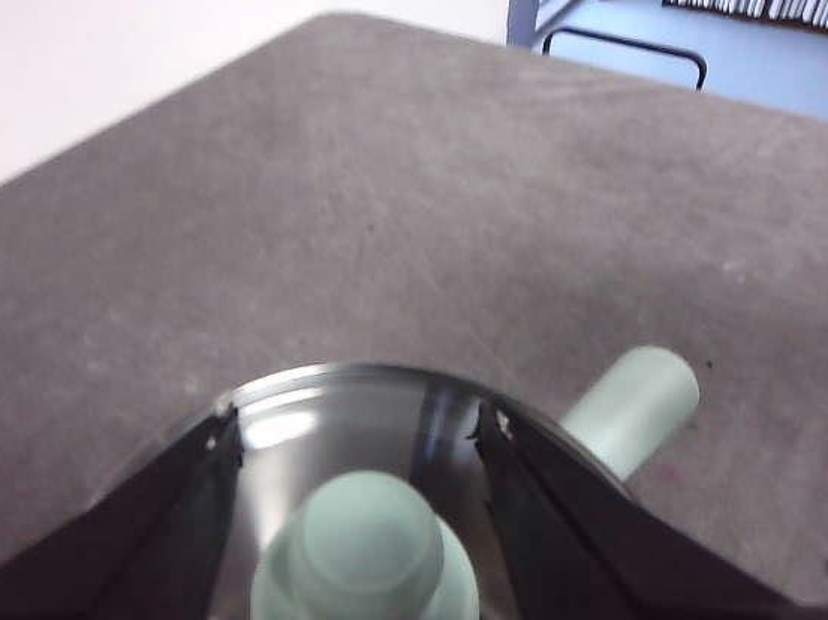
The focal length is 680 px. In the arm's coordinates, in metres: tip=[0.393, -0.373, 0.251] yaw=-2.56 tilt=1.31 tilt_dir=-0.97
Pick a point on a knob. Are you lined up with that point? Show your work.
Knob: at (366, 553)
Going straight down, the gripper lands at: (375, 518)
Gap right in the picture: about -0.002 m
Gap up in the picture: about -0.007 m
Picture right, in the arm's axes = (cos(yaw), sin(yaw)) = (cos(-2.56), sin(-2.56)) = (-0.836, -0.549)
Picture up, in the arm's axes = (-sin(yaw), cos(yaw)) = (0.549, -0.836)
Move = gap right * picture right + gap up * picture up = -0.002 * (-0.836, -0.549) + (-0.007) * (0.549, -0.836) = (-0.002, 0.007) m
New position = tip + move = (0.393, -0.373) + (-0.002, 0.007) = (0.391, -0.366) m
Distance to move = sqrt((-0.002)^2 + 0.007^2) = 0.007 m
Lined up (within 0.02 m)? 0.007 < 0.02, so yes
